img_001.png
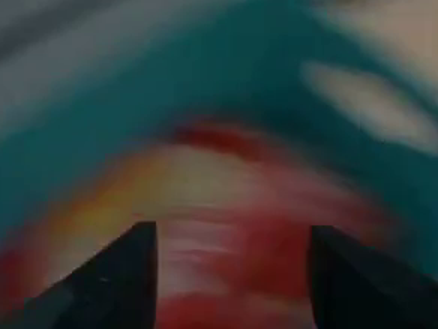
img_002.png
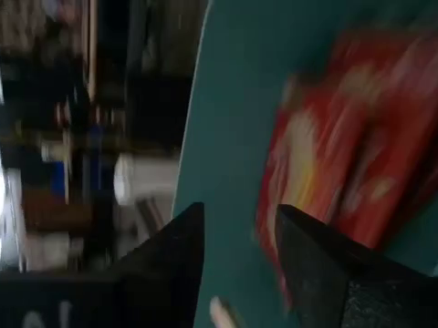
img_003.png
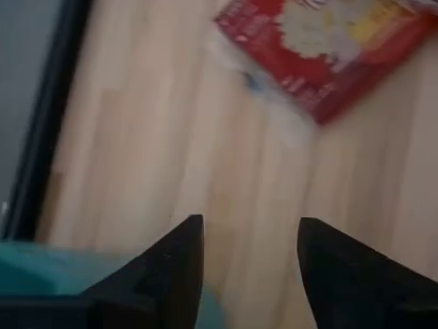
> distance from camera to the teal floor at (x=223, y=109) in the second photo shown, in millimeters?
254 millimeters
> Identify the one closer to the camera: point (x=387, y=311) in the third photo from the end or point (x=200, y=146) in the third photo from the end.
point (x=387, y=311) in the third photo from the end
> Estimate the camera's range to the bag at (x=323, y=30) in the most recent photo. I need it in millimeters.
214 millimeters
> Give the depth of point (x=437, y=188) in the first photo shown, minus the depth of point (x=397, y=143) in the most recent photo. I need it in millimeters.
60 millimeters
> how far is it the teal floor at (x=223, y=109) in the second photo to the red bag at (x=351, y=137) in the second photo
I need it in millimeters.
107 millimeters
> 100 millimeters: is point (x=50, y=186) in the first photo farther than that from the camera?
yes
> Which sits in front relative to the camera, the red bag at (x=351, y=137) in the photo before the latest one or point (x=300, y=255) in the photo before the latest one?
point (x=300, y=255) in the photo before the latest one
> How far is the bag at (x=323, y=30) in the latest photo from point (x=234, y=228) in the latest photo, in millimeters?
138 millimeters
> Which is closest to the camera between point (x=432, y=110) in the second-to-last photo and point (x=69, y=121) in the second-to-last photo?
point (x=432, y=110) in the second-to-last photo
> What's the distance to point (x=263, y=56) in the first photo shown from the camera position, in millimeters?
291 millimeters
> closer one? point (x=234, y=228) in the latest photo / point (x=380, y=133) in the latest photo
point (x=380, y=133) in the latest photo
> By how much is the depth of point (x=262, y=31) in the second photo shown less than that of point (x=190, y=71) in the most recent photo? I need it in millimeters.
39 millimeters
